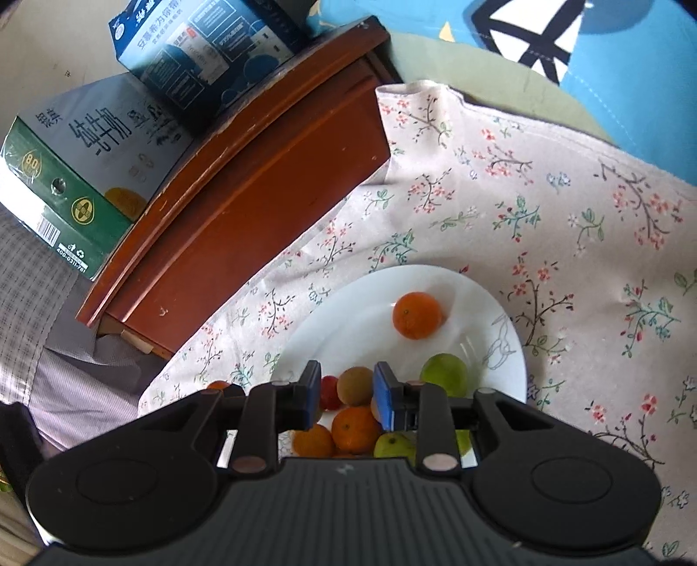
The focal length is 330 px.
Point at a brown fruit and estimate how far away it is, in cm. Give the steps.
Position in the image: (355, 385)
Endpoints: (354, 366), (354, 406)
Size in the image = 406 - 366 = 40 px
True size ≈ 2.7 cm
Depth = focal length · true size / size in the image = 330 · 2.7 / 40 = 22.3 cm
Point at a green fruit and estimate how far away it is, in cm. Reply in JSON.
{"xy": [444, 375], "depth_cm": 17.0}
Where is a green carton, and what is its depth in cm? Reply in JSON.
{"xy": [79, 174], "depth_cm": 22.6}
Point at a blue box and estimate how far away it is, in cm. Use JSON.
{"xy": [205, 52], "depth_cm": 36.0}
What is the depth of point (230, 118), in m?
0.26
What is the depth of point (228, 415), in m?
0.09
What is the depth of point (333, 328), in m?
0.27
